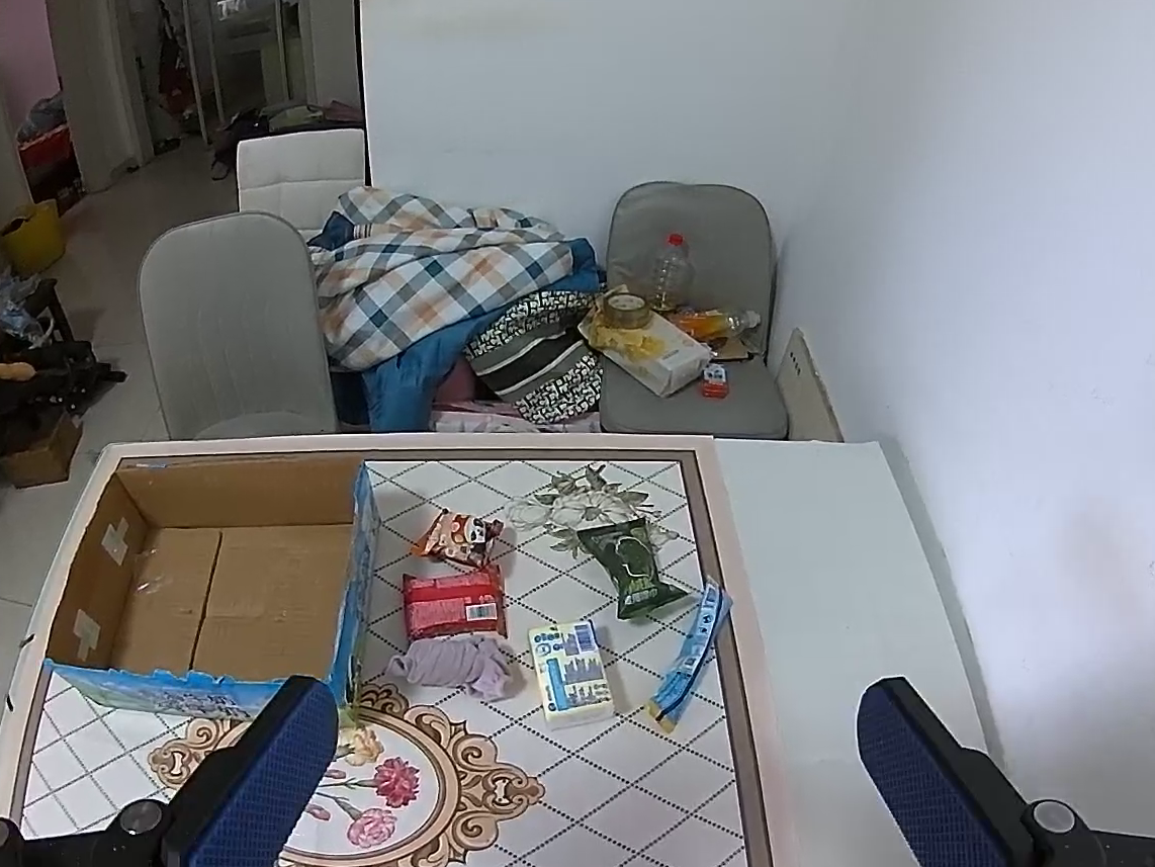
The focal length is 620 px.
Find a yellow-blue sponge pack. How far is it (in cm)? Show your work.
Location: (574, 674)
Opposite edges: (537, 679), (603, 663)
Apparent span = √((603 − 537)² + (679 − 663)²) = 68 px
True span ≈ 6.3 cm
Distance = focal length × true span ÷ apparent span = 620 × 6.3 ÷ 68 = 57.4 cm
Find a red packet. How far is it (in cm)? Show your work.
Location: (456, 603)
Opposite edges: (403, 607), (503, 601)
Apparent span = √((503 − 403)² + (607 − 601)²) = 100 px
True span ≈ 10.4 cm
Distance = focal length × true span ÷ apparent span = 620 × 10.4 ÷ 100 = 64.5 cm
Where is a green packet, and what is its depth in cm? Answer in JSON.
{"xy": [630, 571], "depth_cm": 63.1}
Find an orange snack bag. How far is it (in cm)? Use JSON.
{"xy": [461, 537], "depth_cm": 64.3}
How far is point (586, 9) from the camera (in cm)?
96.1
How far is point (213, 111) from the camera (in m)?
3.304
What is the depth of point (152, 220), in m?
2.712
